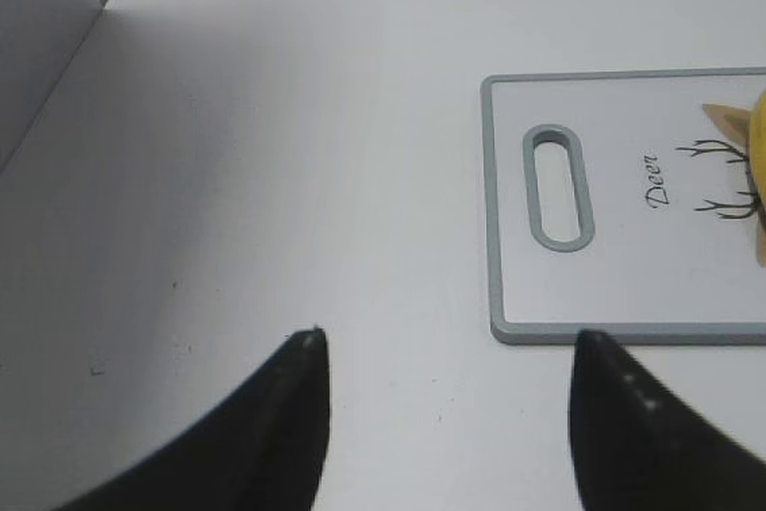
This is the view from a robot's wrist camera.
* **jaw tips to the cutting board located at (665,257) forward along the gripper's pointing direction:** 27.2 cm
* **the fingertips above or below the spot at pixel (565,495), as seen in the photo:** above
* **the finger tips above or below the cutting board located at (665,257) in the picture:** below
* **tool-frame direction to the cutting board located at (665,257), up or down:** down
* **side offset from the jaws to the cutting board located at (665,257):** right: 13.7 cm
